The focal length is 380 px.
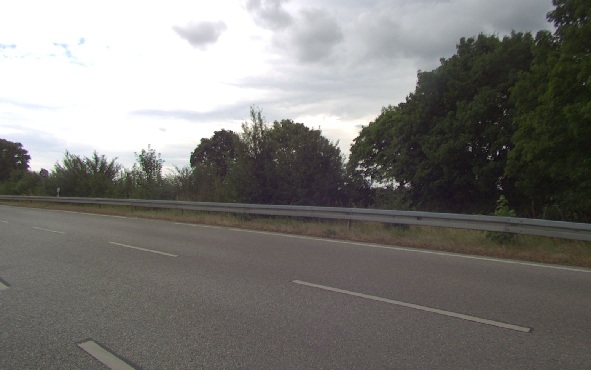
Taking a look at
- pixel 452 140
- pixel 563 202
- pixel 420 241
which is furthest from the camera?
pixel 452 140

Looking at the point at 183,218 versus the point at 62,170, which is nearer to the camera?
the point at 183,218

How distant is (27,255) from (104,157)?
21823 mm

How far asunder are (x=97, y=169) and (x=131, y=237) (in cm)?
2182

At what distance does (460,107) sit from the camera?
21685mm

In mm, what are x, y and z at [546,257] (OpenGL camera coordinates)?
(4559, -1274, -7139)

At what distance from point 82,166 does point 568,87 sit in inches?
1162

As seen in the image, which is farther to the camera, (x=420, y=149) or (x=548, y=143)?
(x=420, y=149)

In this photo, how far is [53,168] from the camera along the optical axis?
87.8 feet

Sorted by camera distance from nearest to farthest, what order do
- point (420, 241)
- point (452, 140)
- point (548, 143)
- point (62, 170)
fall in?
point (420, 241)
point (548, 143)
point (452, 140)
point (62, 170)

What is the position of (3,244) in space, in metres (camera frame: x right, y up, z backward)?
(-7.50, -1.48, -9.45)

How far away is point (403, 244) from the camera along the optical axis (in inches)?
345

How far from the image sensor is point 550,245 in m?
7.45

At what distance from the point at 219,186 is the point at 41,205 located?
681 inches

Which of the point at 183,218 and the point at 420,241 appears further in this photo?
the point at 183,218

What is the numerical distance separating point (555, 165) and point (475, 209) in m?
9.62

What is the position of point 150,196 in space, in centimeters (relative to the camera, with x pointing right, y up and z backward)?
(-756, -58, -1945)

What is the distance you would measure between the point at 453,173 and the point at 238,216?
12163 mm

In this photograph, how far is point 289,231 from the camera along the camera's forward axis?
10992 millimetres

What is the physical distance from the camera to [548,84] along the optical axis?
534 inches

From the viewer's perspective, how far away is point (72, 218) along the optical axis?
56.8ft

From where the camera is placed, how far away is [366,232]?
10.2 meters

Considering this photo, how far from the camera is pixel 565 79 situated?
37.5 ft
